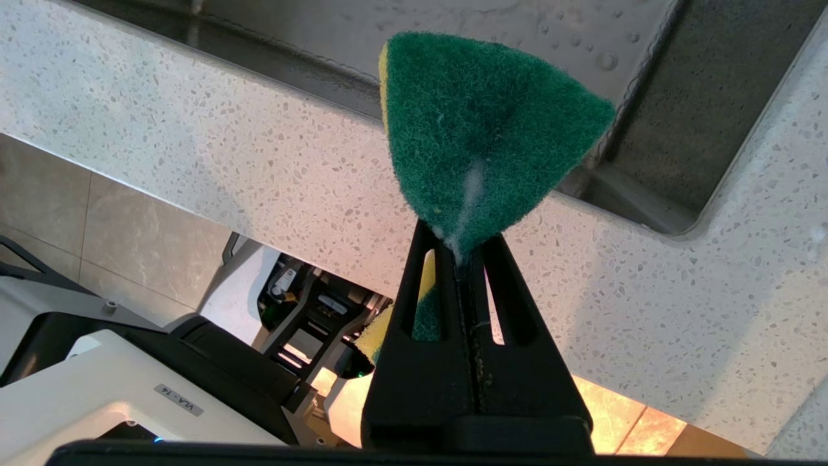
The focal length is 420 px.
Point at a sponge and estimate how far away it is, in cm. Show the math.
Pixel: (479, 130)
Opposite edges: (404, 32), (545, 196)
Size in pixels = √((545 − 404)² + (196 − 32)²) = 216 px
Physical size ≈ 5.0 cm
Depth = focal length × physical size ÷ size in pixels = 420 × 5.0 ÷ 216 = 9.7 cm
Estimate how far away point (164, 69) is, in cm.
26.0
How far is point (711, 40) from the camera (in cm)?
30.2
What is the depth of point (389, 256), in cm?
26.8
